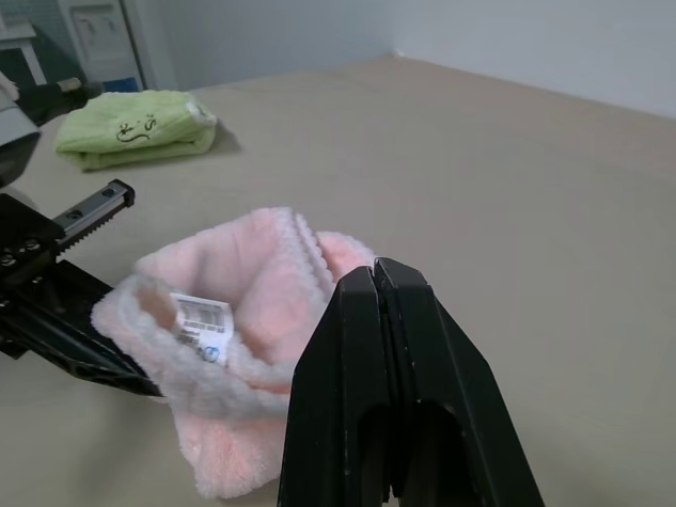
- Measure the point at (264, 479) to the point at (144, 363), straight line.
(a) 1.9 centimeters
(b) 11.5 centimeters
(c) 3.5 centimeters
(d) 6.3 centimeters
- (d)
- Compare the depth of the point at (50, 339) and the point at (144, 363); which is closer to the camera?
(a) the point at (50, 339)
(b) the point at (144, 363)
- (b)
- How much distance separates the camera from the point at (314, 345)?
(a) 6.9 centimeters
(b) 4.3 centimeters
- (a)
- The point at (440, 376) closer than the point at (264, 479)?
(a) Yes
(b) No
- (a)
